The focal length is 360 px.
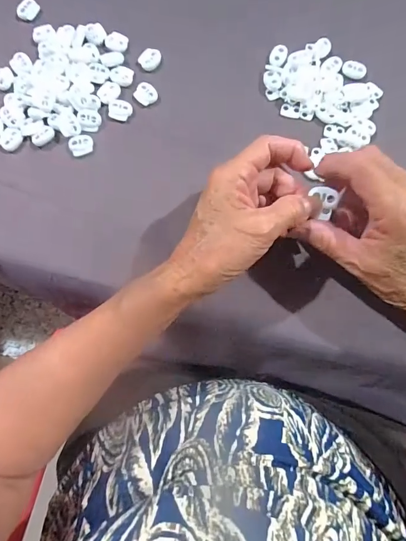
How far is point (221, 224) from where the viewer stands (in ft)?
0.779

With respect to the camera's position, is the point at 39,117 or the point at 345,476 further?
the point at 39,117

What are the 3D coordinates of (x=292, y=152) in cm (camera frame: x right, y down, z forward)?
(6.5, -8.7, 26.1)

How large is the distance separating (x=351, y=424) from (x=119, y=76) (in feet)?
1.388

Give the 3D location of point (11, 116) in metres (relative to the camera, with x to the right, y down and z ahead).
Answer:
(-0.180, -0.145, 0.336)

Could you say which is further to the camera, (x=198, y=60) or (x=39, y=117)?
(x=198, y=60)

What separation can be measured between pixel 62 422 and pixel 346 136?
340 mm

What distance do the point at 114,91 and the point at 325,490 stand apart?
37.9cm

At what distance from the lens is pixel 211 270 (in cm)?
23.5

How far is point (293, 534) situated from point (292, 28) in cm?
75.1

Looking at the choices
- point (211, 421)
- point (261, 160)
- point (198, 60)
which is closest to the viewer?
point (261, 160)

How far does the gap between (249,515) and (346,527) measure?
0.217ft

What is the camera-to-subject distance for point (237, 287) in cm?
30.9

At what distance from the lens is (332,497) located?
0.248 metres

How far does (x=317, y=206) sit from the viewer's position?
0.266 metres

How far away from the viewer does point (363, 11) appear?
58.9 cm

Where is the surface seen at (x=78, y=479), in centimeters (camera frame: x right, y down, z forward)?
(-11.2, 18.7, 31.8)

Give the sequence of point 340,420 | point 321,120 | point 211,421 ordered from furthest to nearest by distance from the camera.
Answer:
point 340,420
point 321,120
point 211,421

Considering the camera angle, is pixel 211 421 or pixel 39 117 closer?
pixel 211 421

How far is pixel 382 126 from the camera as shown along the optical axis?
2.096 feet

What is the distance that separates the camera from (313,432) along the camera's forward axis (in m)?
0.302

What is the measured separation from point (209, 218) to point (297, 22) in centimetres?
60.2

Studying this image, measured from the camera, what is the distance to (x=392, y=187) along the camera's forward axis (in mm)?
223
